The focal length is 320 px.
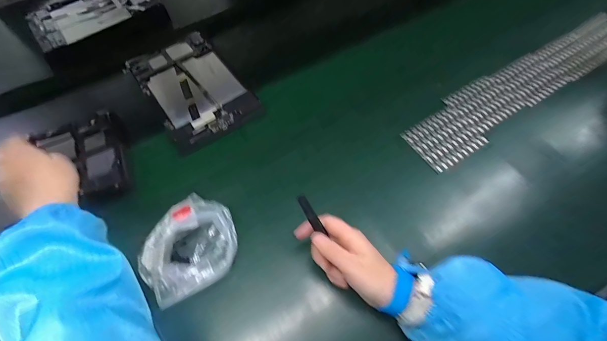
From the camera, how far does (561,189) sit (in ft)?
1.664

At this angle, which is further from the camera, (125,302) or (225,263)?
(225,263)

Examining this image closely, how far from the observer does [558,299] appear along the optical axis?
31.0cm

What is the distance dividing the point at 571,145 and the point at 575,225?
13.6cm

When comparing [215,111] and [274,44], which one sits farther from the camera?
[274,44]

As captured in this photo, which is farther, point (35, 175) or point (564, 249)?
point (564, 249)

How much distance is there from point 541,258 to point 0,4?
119.2 cm

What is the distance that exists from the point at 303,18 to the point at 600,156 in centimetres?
101.1

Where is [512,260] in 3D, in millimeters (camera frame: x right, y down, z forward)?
(375, 163, 580)

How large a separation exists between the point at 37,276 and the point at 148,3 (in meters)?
0.586

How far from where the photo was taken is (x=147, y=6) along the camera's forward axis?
634mm

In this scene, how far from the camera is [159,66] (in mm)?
565

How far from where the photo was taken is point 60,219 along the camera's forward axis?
265 millimetres

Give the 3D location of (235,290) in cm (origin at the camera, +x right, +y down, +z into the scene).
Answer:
(-9.1, 16.0, 41.2)

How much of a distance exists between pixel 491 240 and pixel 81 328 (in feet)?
2.041

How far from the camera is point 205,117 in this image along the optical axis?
1.648 ft

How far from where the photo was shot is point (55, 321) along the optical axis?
0.698ft

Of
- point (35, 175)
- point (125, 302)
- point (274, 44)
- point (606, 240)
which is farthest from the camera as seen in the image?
point (274, 44)

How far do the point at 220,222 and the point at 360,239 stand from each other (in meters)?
0.175

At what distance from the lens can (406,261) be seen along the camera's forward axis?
35.3cm

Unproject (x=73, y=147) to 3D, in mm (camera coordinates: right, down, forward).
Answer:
(-344, -34, 462)

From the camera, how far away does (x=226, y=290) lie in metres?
0.410

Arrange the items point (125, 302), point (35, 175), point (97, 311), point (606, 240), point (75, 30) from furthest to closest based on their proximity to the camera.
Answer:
point (75, 30) > point (606, 240) > point (35, 175) > point (125, 302) > point (97, 311)
